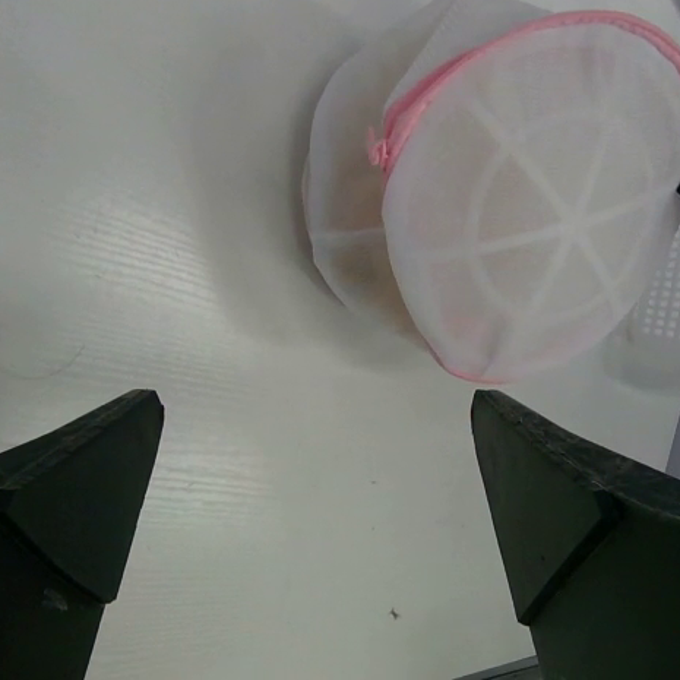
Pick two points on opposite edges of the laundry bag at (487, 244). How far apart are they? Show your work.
True span ≈ 15.6 cm
Opposite edges: (463, 375), (532, 6)
Span in pixels = sqrt((532 - 463)^2 + (375 - 6)^2) = 375 px
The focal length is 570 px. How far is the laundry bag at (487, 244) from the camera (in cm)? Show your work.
Distance from the camera = focal length * true span / span in pixels = 570 * 15.6 / 375 = 23.7 cm
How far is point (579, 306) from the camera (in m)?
0.25
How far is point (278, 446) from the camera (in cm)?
33.5
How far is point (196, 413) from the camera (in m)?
0.30
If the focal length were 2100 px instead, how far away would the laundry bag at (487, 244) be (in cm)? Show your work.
Distance from the camera = focal length * true span / span in pixels = 2100 * 15.6 / 375 = 87.4 cm
